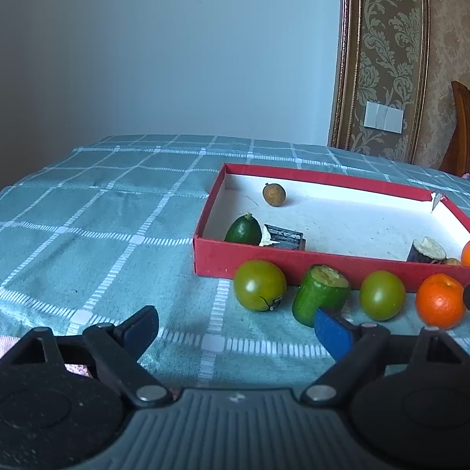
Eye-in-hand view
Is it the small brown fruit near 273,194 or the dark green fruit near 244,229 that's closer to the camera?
the dark green fruit

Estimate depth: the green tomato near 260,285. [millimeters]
174 mm

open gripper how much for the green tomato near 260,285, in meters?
0.034 m

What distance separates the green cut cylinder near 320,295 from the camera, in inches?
6.7 in

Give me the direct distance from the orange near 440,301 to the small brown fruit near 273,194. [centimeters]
20.5 cm

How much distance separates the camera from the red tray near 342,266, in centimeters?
19.2 cm

